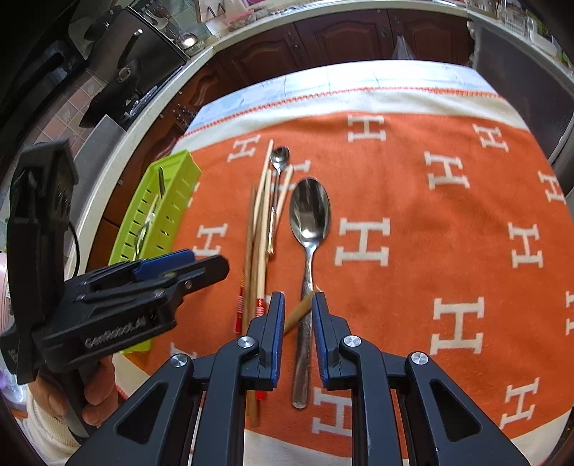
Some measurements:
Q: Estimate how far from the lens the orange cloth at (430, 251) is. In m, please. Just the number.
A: 0.161
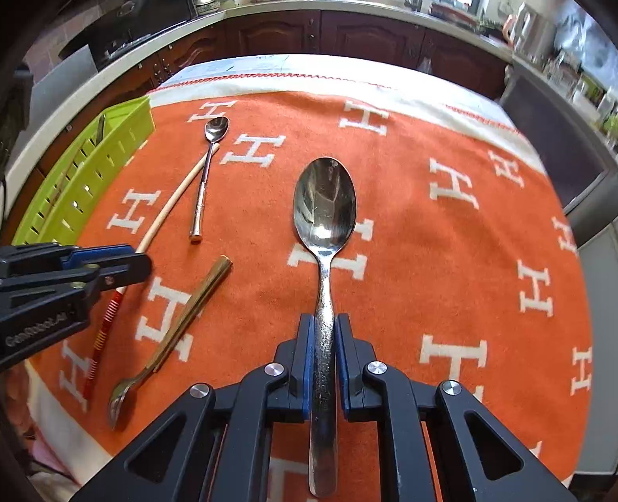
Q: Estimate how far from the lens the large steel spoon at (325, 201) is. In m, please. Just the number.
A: 0.153
